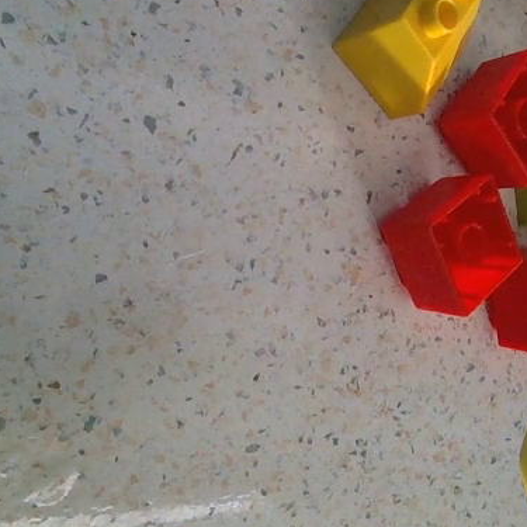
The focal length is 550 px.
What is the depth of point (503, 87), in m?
0.17
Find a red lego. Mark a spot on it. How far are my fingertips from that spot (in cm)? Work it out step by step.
Where the fingertips would meet: pixel (249, 437), depth: about 9.3 cm
Red lego: pixel (449, 238), depth: about 15.8 cm
Forward = object depth - fingertip depth = 15.8 - 9.3 = 6.5 cm
Right of the fingertips: about 5.9 cm
Down from the fingertips: about -3.4 cm
Straight-line distance = sqrt(forward^2 + right^2 + down^2) = sqrt(6.5^2 + 5.9^2 + (-3.4)^2) = 9.4 cm
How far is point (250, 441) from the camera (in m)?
0.15
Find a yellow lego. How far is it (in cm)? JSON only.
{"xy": [402, 41], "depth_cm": 14.4}
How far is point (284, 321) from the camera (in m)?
0.16
